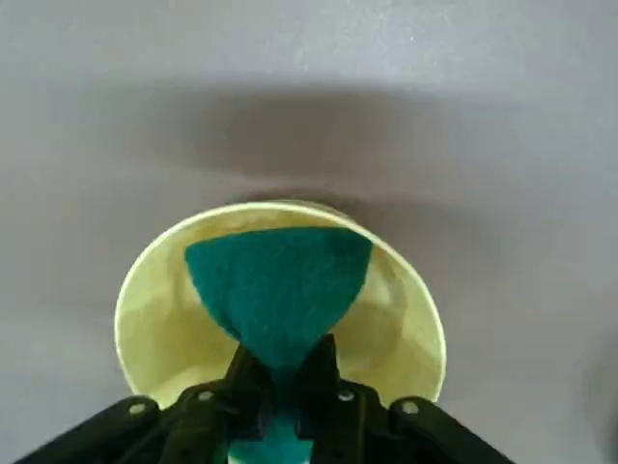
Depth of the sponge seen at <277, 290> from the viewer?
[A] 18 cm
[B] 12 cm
[B] 12 cm
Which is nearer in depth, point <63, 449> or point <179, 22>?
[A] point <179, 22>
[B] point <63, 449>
[B] point <63, 449>
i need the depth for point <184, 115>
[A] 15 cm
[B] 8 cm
[A] 15 cm
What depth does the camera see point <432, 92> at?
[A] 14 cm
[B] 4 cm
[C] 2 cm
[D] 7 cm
[A] 14 cm
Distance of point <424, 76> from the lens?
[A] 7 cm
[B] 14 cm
[B] 14 cm
